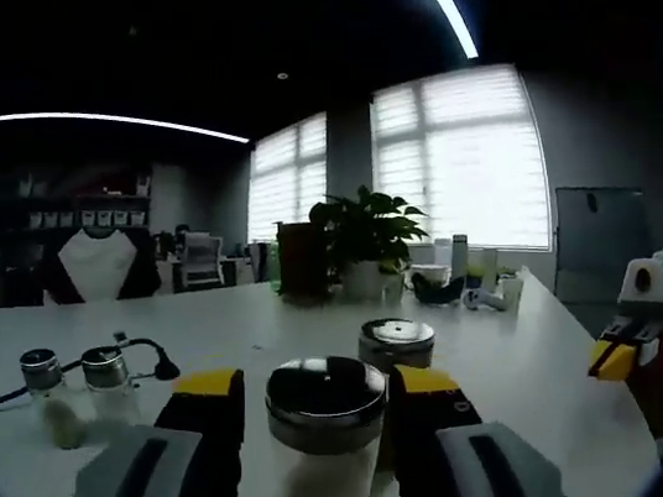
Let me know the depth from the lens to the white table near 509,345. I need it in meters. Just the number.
0.4
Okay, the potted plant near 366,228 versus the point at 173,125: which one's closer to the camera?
potted plant near 366,228
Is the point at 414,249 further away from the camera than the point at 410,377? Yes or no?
yes
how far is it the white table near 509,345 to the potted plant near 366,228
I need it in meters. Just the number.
0.5
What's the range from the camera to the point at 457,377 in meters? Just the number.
0.3
